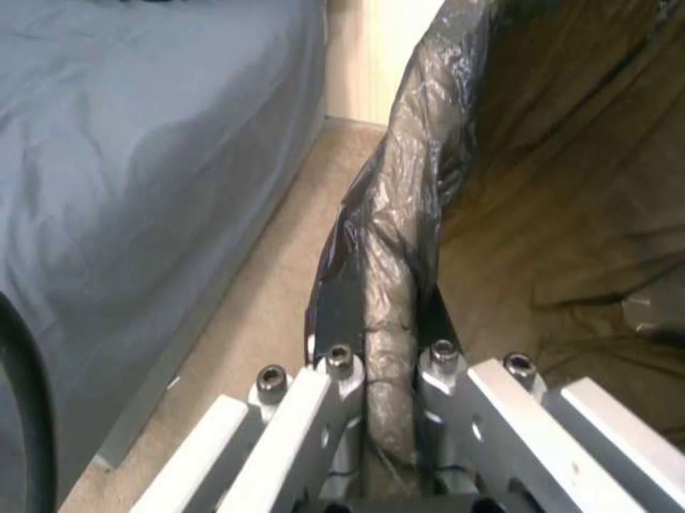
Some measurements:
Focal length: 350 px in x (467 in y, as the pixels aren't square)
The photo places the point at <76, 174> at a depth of 367 mm.
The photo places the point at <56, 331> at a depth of 322 mm.
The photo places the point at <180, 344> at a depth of 579 mm.
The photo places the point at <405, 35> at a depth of 789 mm.
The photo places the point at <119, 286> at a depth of 378 mm.
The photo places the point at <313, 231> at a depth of 748 mm.
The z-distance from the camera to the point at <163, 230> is 420 mm.
